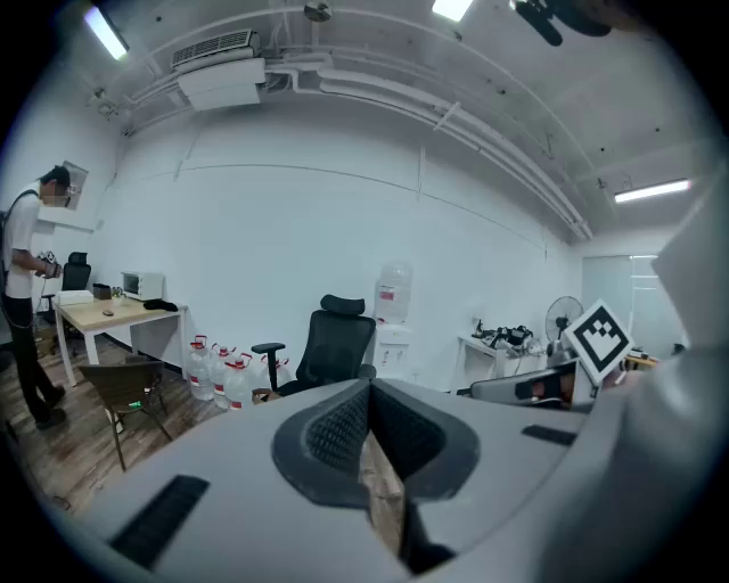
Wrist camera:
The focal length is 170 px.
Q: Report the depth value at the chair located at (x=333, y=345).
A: 1.22 m
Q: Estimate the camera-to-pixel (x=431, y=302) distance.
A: 1.59 m
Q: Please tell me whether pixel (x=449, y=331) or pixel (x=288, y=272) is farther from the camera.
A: Pixel (x=449, y=331)
